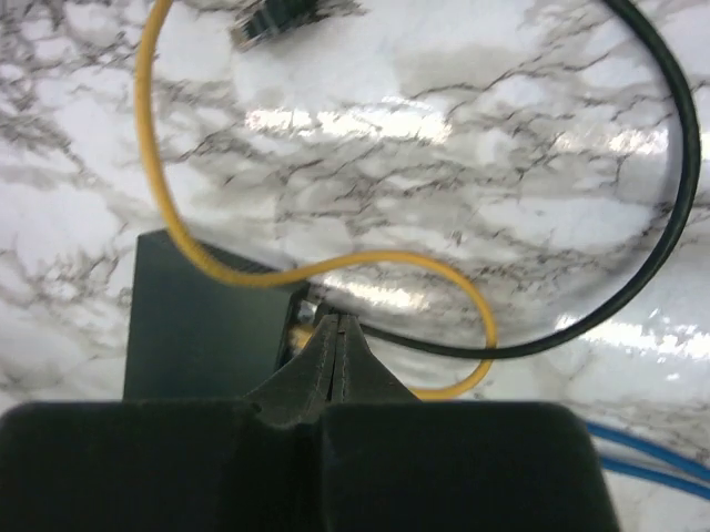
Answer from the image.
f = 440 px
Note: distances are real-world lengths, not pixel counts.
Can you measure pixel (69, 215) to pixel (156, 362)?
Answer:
0.122 meters.
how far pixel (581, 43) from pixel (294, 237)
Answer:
0.164 meters.
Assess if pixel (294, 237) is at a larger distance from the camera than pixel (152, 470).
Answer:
Yes.
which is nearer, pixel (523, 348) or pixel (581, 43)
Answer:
Pixel (581, 43).
